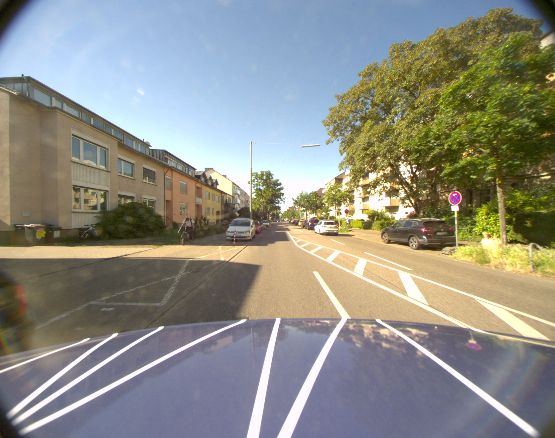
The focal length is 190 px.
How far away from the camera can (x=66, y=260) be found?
751 cm

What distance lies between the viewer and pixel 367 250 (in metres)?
10.3

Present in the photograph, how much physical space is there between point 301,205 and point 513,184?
40652 mm

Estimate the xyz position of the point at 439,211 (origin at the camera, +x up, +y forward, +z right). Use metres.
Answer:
(0.70, 14.23, 11.78)

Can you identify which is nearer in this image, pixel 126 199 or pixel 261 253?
pixel 261 253

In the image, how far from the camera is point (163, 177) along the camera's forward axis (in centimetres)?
2291

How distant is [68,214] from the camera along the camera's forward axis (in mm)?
11631

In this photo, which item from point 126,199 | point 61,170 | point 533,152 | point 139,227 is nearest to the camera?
point 533,152

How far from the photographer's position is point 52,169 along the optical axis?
435 inches

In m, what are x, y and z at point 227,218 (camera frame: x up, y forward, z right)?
(0.58, 45.44, -11.85)

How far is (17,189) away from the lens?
10.1 m

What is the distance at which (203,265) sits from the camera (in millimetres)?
7300

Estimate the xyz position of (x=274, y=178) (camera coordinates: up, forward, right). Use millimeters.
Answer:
(6865, 31657, -709)

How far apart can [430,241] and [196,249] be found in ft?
38.7

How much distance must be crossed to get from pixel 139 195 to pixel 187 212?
993 centimetres

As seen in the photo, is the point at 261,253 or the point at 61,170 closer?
the point at 261,253

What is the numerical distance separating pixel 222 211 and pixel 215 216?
4.71 metres

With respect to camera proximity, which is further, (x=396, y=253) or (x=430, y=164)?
(x=396, y=253)

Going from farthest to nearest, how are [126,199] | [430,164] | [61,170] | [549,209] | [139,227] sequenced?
[126,199] > [139,227] > [61,170] > [549,209] > [430,164]

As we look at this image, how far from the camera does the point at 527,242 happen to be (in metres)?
9.30

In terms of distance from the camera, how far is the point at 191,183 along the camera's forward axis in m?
29.9

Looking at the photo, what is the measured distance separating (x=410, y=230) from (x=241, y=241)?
10826 millimetres

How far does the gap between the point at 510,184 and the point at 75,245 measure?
30318mm
